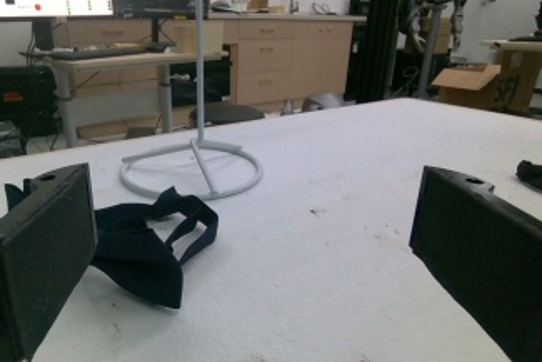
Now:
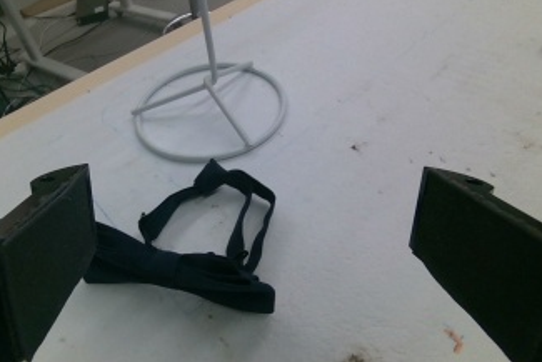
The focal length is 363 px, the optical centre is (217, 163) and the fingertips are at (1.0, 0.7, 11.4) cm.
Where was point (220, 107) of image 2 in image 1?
[202, 170]
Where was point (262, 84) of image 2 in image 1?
[245, 163]
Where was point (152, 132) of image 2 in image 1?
[134, 176]
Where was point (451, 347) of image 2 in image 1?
out of view
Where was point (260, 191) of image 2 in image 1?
[205, 213]
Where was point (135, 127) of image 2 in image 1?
[121, 170]
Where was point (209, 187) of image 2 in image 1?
[162, 212]
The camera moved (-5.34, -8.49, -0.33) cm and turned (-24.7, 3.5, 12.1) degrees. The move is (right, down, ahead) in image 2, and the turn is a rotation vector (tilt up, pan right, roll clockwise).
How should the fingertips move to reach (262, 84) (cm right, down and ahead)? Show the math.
Match in image 1: (245, 163)
Lens distortion: small
Without the rotation = (245, 163) rotated by (24.7, -3.5, -12.1) degrees = (206, -7)
Parallax in y = -7 - 84 = -91 px
Pixels from centre = -7 - 163 = -170 px
Depth = (focal length * move down - pixels from centre * move ahead) / parallax = (363 * (-8.49) - (-170) * (-0.33)) / (-91) = (-3081.87 - 56.1) / (-91) = -3137.97 / (-91) = 34.5 cm
Right of the camera = (x - centre x) * depth / focal length = (262 - 217) * 34.5 / 363 = 4.3 cm
Down from the camera = (y - centre y) * depth / focal length = (84 - 163) * 34.5 / 363 = -7.5 cm
From the fingertips = (right, down, depth) - fingertips = (4.3, -7.5, 34.5) - (1.0, 0.7, 11.4) = (3.3, -8.2, 23.1) cm
Between the fingers? no
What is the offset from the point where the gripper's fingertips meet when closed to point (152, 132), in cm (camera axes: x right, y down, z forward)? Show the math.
Match in image 1: (134, 176)
Lens distortion: small
Without the rotation = (134, 176) rotated by (24.7, -3.5, -12.1) degrees = (91, 34)
Parallax in y = 34 - 132 = -98 px
Pixels from centre = 34 - 163 = -129 px
Depth = (focal length * move down - pixels from centre * move ahead) / parallax = (363 * (-8.49) - (-129) * (-0.33)) / (-98) = (-3081.87 - 42.57) / (-98) = -3124.44 / (-98) = 31.9 cm
Right of the camera = (x - centre x) * depth / focal length = (152 - 217) * 31.9 / 363 = -5.7 cm
Down from the camera = (y - centre y) * depth / focal length = (132 - 163) * 31.9 / 363 = -2.7 cm
From the fingertips = (right, down, depth) - fingertips = (-5.7, -2.7, 31.9) - (1.0, 0.7, 11.4) = (-6.7, -3.4, 20.5) cm
Between the fingers? no
